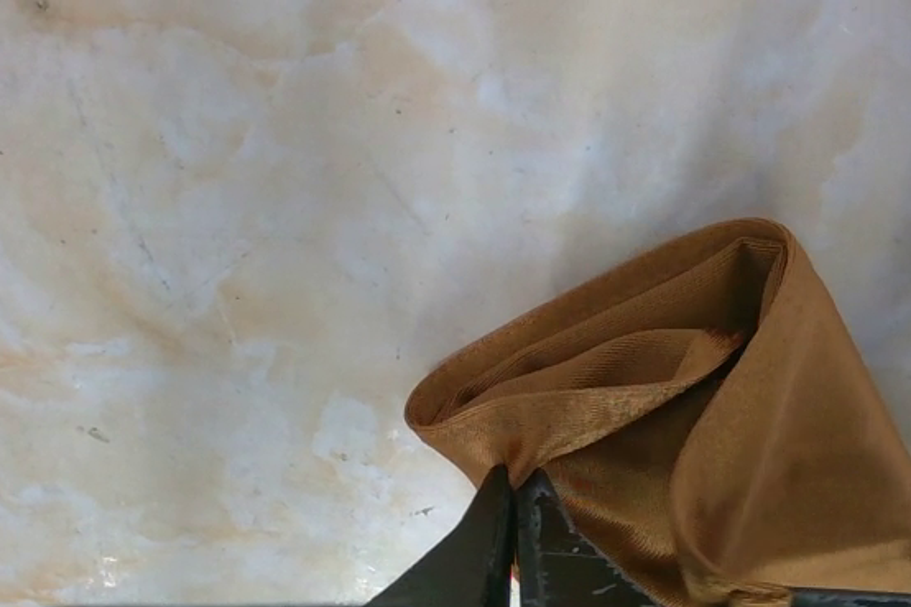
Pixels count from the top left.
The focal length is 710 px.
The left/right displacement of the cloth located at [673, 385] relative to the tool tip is 0.031 metres right.
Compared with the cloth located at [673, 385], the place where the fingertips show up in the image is lower.
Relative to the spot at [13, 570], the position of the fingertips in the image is higher.
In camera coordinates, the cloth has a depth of 0.142 metres.
